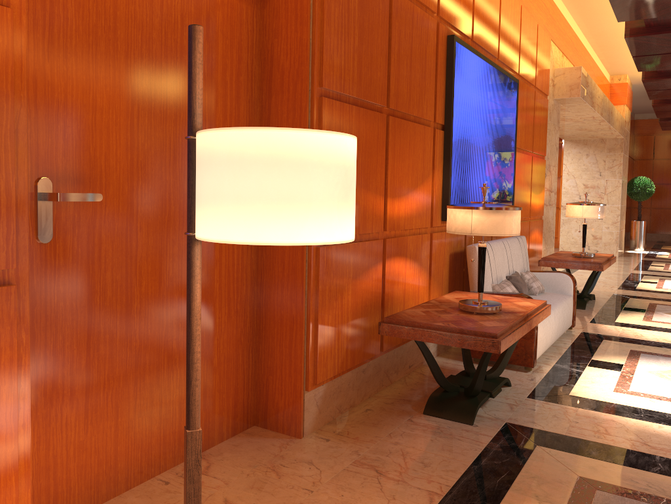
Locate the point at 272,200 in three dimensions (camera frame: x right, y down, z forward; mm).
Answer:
(-104, -46, 952)

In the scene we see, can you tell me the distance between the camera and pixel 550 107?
8.08 metres

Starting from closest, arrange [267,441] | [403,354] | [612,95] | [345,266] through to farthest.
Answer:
[267,441]
[345,266]
[403,354]
[612,95]

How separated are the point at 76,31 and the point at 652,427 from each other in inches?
143

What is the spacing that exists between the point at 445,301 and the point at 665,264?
1013 centimetres

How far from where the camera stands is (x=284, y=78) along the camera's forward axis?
3107 millimetres

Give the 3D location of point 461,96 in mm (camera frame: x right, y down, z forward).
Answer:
(1030, -1076, 4741)

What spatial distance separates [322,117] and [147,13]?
996 mm

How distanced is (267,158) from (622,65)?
13471 mm

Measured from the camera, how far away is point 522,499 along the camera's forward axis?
8.43ft

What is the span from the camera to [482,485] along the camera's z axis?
2.68 metres

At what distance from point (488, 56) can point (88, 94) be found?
4.19 meters

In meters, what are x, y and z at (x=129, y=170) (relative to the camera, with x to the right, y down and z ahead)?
(-0.88, -0.25, 2.49)

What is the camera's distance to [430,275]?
14.8 ft

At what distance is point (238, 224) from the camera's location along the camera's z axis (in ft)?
3.16

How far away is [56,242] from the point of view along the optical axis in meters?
2.22

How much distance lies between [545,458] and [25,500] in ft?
7.80

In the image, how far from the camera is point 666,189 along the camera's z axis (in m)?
18.9

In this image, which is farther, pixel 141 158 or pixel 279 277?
pixel 279 277

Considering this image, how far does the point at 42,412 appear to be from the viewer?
2.21 meters

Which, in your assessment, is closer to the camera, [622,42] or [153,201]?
[153,201]

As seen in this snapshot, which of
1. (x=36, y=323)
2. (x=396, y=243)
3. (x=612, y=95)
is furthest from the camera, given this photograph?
(x=612, y=95)

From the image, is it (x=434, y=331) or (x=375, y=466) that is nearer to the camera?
(x=375, y=466)
